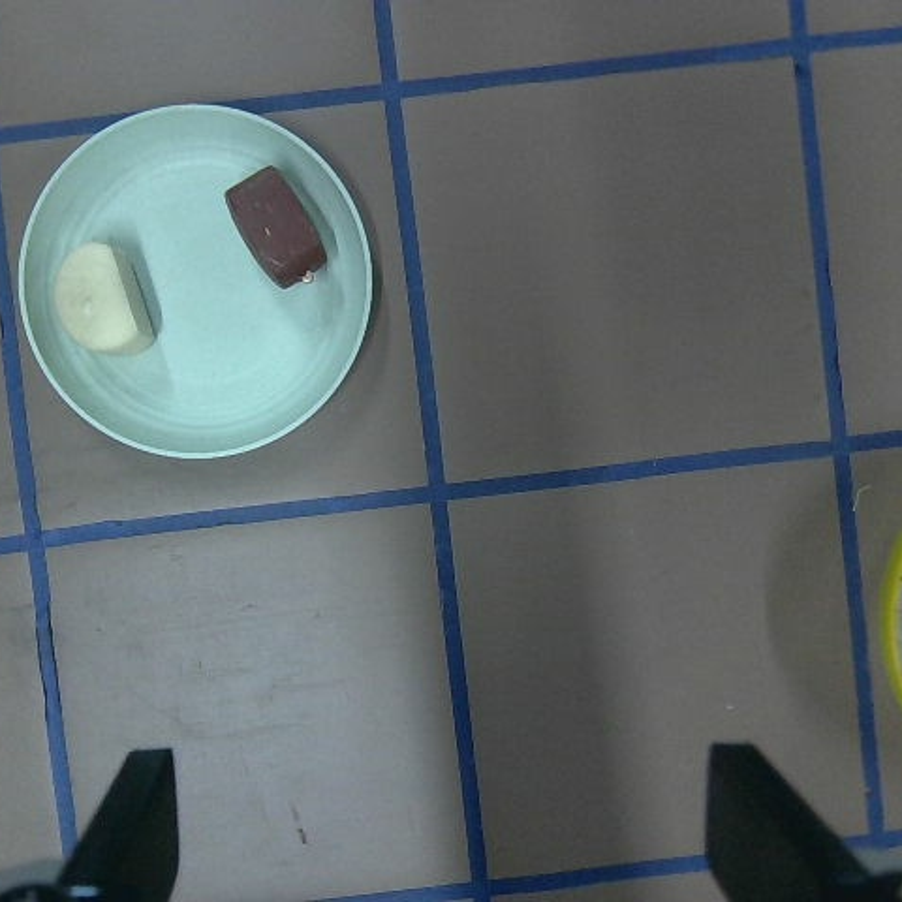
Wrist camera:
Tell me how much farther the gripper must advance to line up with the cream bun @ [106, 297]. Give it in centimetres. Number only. 33.1
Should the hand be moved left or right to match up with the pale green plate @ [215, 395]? left
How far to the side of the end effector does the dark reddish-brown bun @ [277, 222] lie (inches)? 2.4 left
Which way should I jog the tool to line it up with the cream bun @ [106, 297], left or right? left
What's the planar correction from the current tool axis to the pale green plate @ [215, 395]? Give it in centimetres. 10.3 left, then 5.4 up
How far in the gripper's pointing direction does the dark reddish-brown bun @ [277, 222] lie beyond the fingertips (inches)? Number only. 12.9
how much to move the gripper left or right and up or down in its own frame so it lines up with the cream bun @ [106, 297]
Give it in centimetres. 15.7 left, then 10.9 up
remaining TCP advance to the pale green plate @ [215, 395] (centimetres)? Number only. 36.1
